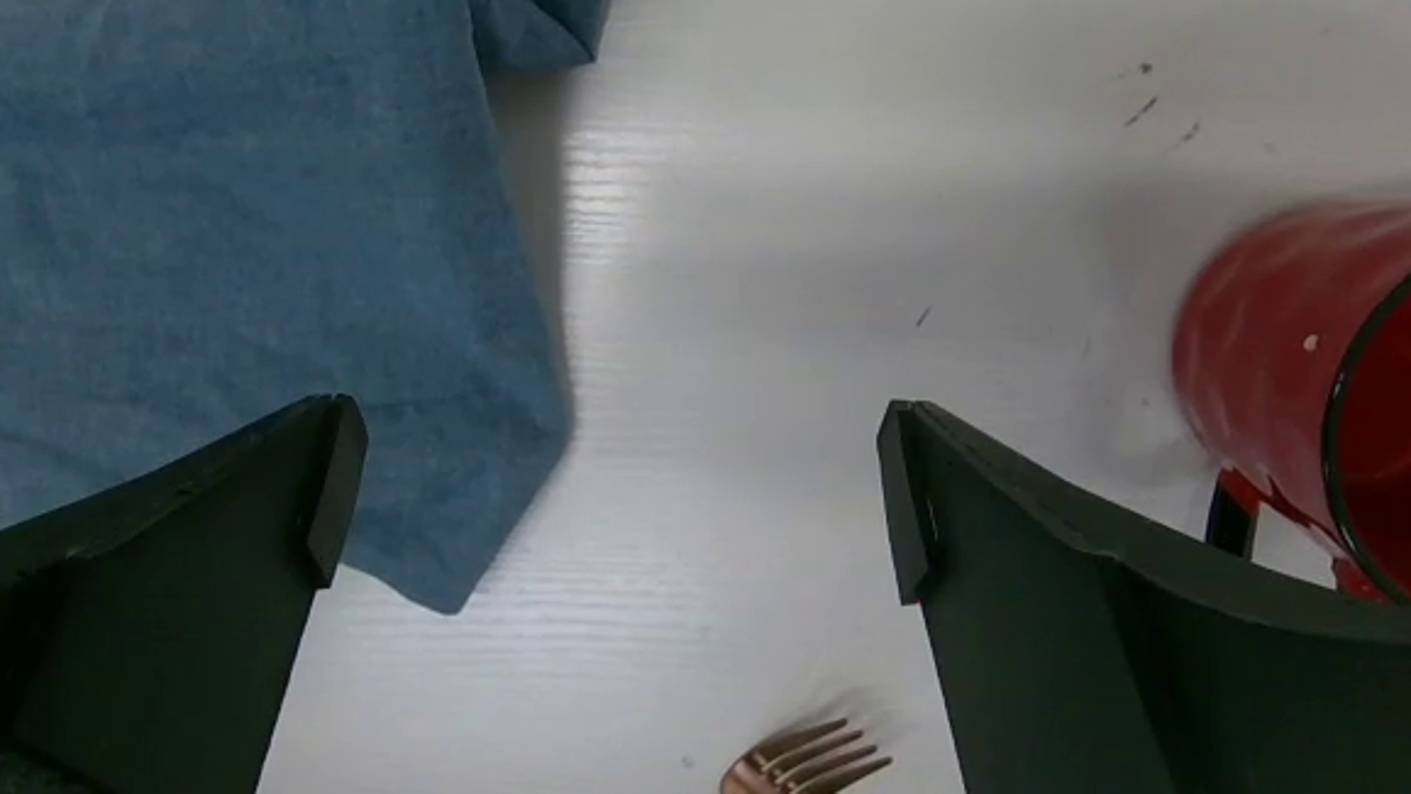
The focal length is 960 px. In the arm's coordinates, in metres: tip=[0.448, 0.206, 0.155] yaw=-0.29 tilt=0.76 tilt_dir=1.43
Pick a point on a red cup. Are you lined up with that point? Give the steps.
Red cup: at (1297, 318)
Going straight down, the gripper lands at: (700, 312)
Offset right in the picture ≈ 0.135 m
Offset up in the picture ≈ 0.009 m
Picture right, in the arm's axes = (cos(yaw), sin(yaw)) = (cos(-0.29), sin(-0.29)) = (0.958, -0.286)
Picture up, in the arm's axes = (-sin(yaw), cos(yaw)) = (0.286, 0.958)
Move = offset right × picture right + offset up × picture up = 0.135 × (0.958, -0.286) + 0.009 × (0.286, 0.958) = (0.132, -0.030) m
Goal = tip + move = (0.448, 0.206) + (0.132, -0.030) = (0.580, 0.176) m
Distance to move = √(0.132² + (-0.030)²) = 0.135 m
Lined up (within 0.02 m)? 0.135 ≥ 0.02, so no
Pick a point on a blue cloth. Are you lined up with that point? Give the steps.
Blue cloth: at (179, 189)
Going straight down, the gripper lands at: (700, 312)
Offset right in the picture ≈ -0.143 m
Offset up in the picture ≈ 0.035 m
Picture right, in the arm's axes = (cos(yaw), sin(yaw)) = (cos(-0.29), sin(-0.29)) = (0.958, -0.286)
Picture up, in the arm's axes = (-sin(yaw), cos(yaw)) = (0.286, 0.958)
Move = offset right × picture right + offset up × picture up = -0.143 × (0.958, -0.286) + 0.035 × (0.286, 0.958) = (-0.127, 0.074) m
Goal = tip + move = (0.448, 0.206) + (-0.127, 0.074) = (0.321, 0.280) m
Distance to move = √((-0.127)² + 0.074²) = 0.147 m
Lined up (within 0.02 m)? 0.147 ≥ 0.02, so no
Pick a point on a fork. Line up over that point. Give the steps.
Fork: at (787, 775)
Going straight down, the gripper lands at: (700, 312)
Offset right in the picture ≈ 0.028 m
Offset up in the picture ≈ -0.145 m
Picture right, in the arm's axes = (cos(yaw), sin(yaw)) = (cos(-0.29), sin(-0.29)) = (0.958, -0.286)
Picture up, in the arm's axes = (-sin(yaw), cos(yaw)) = (0.286, 0.958)
Move = offset right × picture right + offset up × picture up = 0.028 × (0.958, -0.286) + (-0.145) × (0.286, 0.958) = (-0.015, -0.147) m
Goal = tip + move = (0.448, 0.206) + (-0.015, -0.147) = (0.433, 0.059) m
Distance to move = √((-0.015)² + (-0.147)²) = 0.148 m
Lined up to begin with (within 0.02 m)? 0.148 ≥ 0.02, so no
